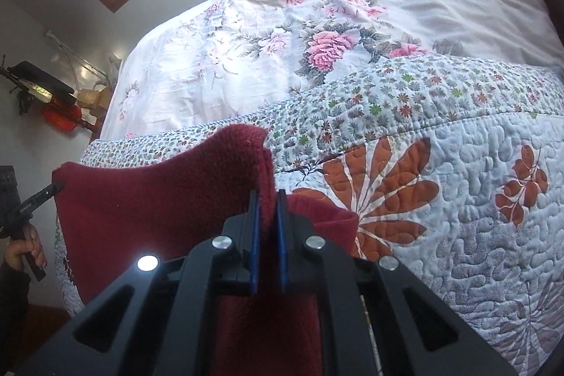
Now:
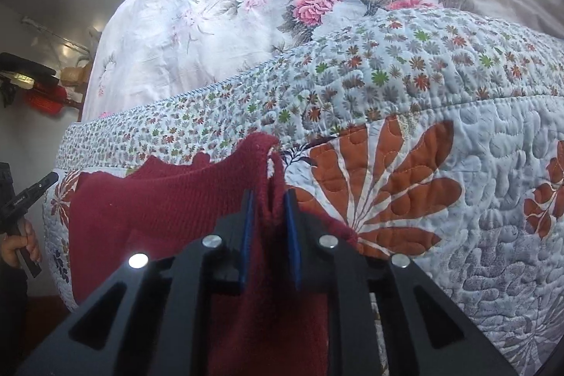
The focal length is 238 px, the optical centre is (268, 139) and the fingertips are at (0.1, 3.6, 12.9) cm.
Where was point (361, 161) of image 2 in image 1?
[360, 168]
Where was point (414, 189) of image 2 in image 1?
[402, 190]
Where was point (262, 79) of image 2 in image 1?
[284, 113]
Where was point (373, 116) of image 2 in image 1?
[370, 137]
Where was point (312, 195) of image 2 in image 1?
[325, 194]
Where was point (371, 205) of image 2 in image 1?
[369, 202]
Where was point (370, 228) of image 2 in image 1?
[369, 220]
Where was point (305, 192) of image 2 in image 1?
[319, 192]
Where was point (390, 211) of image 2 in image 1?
[384, 207]
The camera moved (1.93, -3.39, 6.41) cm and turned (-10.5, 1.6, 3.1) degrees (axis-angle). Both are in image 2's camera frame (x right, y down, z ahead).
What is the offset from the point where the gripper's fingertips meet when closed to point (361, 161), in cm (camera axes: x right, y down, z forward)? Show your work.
Same point in image 1: (360, 168)
Lens distortion: small
With the camera's turn undone = (360, 168) rotated by (10.5, -1.6, -3.1) degrees = (352, 119)
Disparity in y = 119 − 161 = -42 px
Pixels from centre = 119 − 139 = -20 px
Depth = (focal length × move down − pixels from centre × move ahead) ÷ disparity = (238 × (-3.39) − (-20) × 6.41) ÷ (-42) = (-806.82 − (-128.2)) ÷ (-42) = -678.62 ÷ (-42) = 16.2 cm
Right of the camera ≈ 6.7 cm
Down from the camera ≈ 1.6 cm
Offset = (right, down, depth) − fingertips = (6.7, 1.6, 16.2) − (0.1, 3.6, 12.9) = (6.6, -2.0, 3.3) cm
Between the fingers? no
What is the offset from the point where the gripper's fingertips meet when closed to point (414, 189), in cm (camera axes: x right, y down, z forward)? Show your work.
Same point in image 1: (402, 190)
Lens distortion: significant, but it mostly cancels in the depth
With the camera's turn undone = (402, 190) rotated by (10.5, -1.6, -3.1) degrees = (392, 138)
Disparity in y = 138 − 189 = -51 px
Pixels from centre = 138 − 139 = -1 px
Depth = (focal length × move down − pixels from centre × move ahead) ÷ disparity = (238 × (-3.39) − (-1) × 6.41) ÷ (-51) = (-806.82 − (-6.41)) ÷ (-51) = -800.41 ÷ (-51) = 15.7 cm
Right of the camera ≈ 11.4 cm
Down from the camera ≈ 3.9 cm
Offset = (right, down, depth) − fingertips = (11.4, 3.9, 15.7) − (0.1, 3.6, 12.9) = (11.3, 0.3, 2.8) cm
Between the fingers? no
